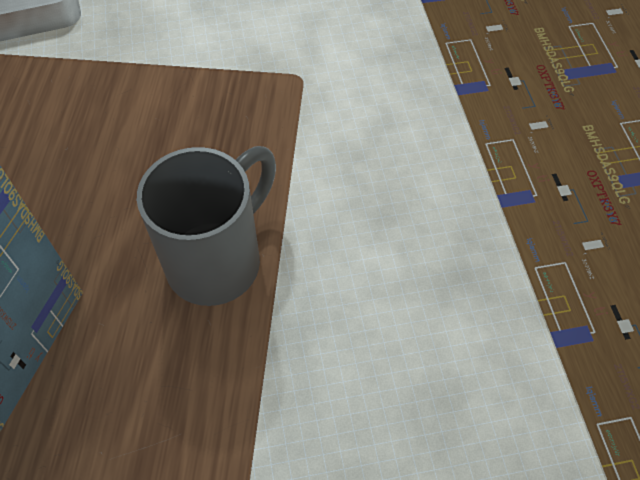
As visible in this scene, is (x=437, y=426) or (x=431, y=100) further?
(x=431, y=100)

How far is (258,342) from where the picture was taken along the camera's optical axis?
18.35 inches

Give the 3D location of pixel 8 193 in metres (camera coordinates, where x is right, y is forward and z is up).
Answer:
(-0.167, 0.371, 0.025)

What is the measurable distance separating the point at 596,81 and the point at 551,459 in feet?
5.18

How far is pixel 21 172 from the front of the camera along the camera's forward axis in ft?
1.76

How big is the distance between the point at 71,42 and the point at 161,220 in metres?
0.24

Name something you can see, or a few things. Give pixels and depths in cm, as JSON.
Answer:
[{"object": "mug", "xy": [200, 207], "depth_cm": 49.0}]

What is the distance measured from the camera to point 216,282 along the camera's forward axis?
453mm

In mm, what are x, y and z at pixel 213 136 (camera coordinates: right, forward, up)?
(-86, 556, 83)

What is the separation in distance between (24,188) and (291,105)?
21.9 centimetres

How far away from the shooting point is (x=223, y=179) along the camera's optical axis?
45.7 centimetres

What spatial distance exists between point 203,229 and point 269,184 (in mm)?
61

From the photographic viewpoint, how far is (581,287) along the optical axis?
4.883 ft

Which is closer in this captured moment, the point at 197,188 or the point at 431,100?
the point at 197,188

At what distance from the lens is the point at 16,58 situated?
0.60 metres

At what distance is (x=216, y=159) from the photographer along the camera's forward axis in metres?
0.44

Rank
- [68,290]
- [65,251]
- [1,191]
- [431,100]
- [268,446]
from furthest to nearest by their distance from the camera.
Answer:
1. [431,100]
2. [65,251]
3. [68,290]
4. [268,446]
5. [1,191]

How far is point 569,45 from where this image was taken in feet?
6.10
